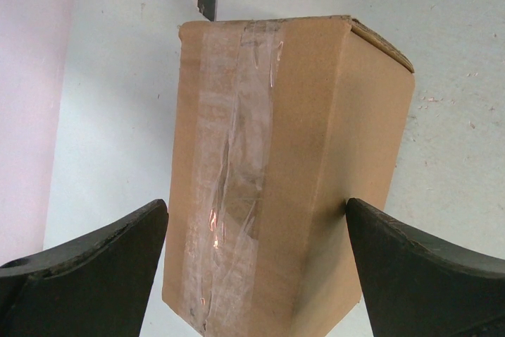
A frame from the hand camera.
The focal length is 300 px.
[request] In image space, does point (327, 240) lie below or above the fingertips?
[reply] below
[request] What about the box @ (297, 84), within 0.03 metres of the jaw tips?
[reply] no
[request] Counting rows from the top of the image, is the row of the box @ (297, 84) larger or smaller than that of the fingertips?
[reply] smaller
